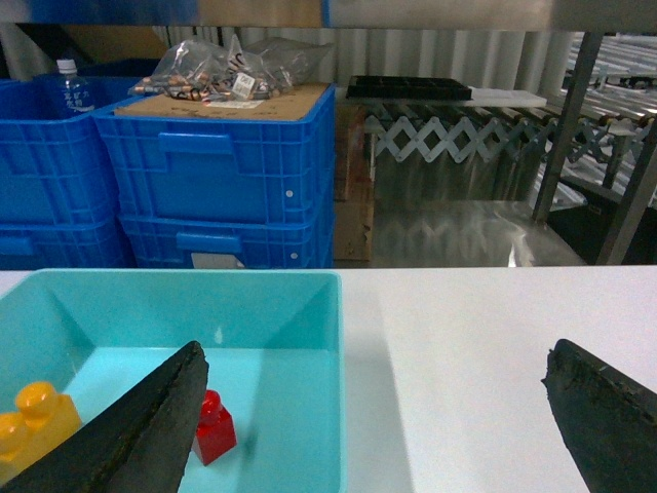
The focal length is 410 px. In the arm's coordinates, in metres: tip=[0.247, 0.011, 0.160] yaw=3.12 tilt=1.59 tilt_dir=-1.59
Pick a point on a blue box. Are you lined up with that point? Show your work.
Blue box: at (307, 307)
Spot straight below the gripper: below the image
Offset right in the image ≈ -0.042 m
Offset up in the image ≈ 0.279 m
Image right, in the arm's axes = (cos(yaw), sin(yaw)) = (cos(3.12), sin(3.12)) = (-1.000, 0.022)
Image up, in the arm's axes = (-sin(yaw), cos(yaw)) = (-0.022, -1.000)
Move = offset right × image right + offset up × image up = -0.042 × (-1.000, 0.022) + 0.279 × (-0.022, -1.000) = (0.036, -0.280) m
Goal = tip + move = (0.247, 0.011) + (0.036, -0.280) = (0.283, -0.269) m
Distance to move = √(0.036² + (-0.280)²) = 0.282 m
Lined up (within 0.02 m)? 0.282 ≥ 0.02, so no
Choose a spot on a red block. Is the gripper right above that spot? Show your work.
Red block: at (216, 429)
Spot straight below the gripper: below the image
Offset right in the image ≈ -0.107 m
Offset up in the image ≈ 0.147 m
Image right, in the arm's axes = (cos(yaw), sin(yaw)) = (cos(3.12), sin(3.12)) = (-1.000, 0.022)
Image up, in the arm's axes = (-sin(yaw), cos(yaw)) = (-0.022, -1.000)
Move = offset right × image right + offset up × image up = -0.107 × (-1.000, 0.022) + 0.147 × (-0.022, -1.000) = (0.104, -0.149) m
Goal = tip + move = (0.247, 0.011) + (0.104, -0.149) = (0.351, -0.138) m
Distance to move = √(0.104² + (-0.149)²) = 0.182 m
Lined up (within 0.02 m)? 0.182 ≥ 0.02, so no
